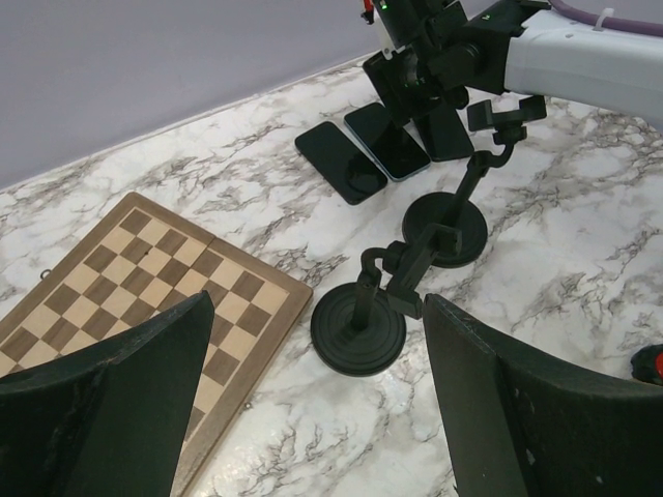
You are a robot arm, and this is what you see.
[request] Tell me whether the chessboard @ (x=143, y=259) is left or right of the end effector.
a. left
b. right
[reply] a
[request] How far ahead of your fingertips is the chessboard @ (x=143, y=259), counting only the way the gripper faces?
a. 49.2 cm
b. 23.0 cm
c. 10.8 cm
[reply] b
